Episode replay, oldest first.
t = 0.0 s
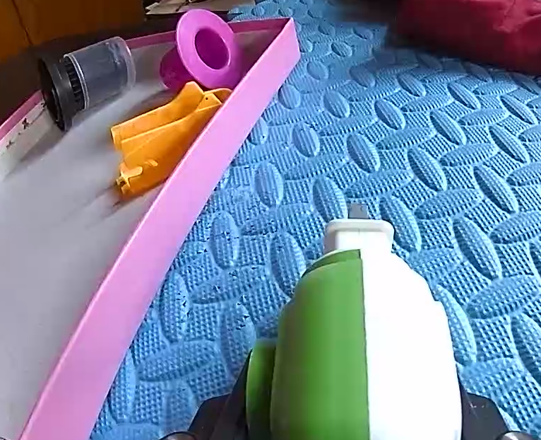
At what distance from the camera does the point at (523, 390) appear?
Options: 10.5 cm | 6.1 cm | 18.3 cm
10.5 cm
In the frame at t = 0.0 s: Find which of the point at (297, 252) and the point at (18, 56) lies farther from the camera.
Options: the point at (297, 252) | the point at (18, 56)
the point at (18, 56)
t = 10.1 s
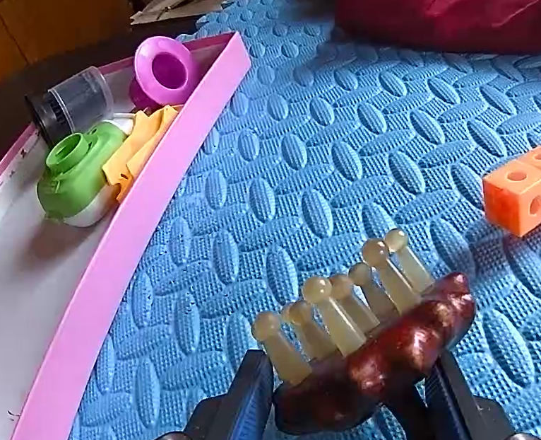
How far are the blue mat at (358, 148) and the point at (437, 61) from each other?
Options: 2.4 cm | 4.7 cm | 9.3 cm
9.3 cm
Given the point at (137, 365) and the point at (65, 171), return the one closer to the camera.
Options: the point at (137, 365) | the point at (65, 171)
the point at (137, 365)
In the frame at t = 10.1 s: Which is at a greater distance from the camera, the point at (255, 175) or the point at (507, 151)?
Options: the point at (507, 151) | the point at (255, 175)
the point at (255, 175)
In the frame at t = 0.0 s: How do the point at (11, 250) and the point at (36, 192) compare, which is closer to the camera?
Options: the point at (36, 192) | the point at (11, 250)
the point at (11, 250)
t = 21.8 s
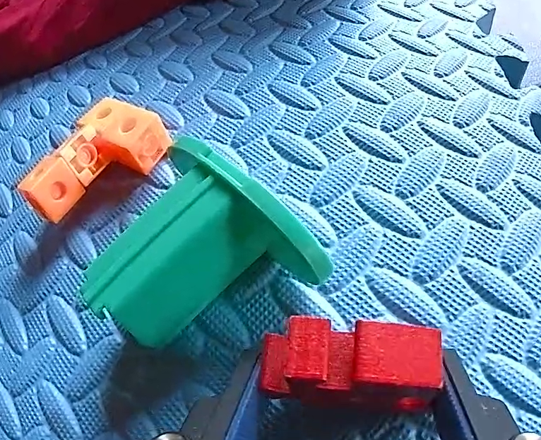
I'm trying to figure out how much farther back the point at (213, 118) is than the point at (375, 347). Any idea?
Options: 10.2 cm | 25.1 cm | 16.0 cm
10.2 cm
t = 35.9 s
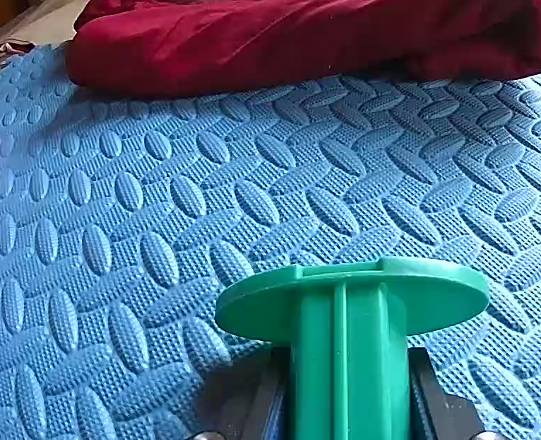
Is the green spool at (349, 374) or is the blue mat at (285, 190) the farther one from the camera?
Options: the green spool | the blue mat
the blue mat
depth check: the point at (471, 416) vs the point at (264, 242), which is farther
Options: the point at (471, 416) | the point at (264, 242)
the point at (264, 242)
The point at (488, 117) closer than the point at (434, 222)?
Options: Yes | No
No
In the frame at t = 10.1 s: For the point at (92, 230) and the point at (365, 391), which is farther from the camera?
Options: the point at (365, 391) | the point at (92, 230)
the point at (92, 230)
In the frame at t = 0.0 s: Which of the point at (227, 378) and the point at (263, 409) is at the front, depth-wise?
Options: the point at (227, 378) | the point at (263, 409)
the point at (263, 409)
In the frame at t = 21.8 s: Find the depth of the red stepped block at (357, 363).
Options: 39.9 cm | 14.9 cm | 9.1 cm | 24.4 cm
9.1 cm
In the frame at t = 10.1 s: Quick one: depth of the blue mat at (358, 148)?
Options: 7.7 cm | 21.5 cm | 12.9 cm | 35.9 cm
21.5 cm
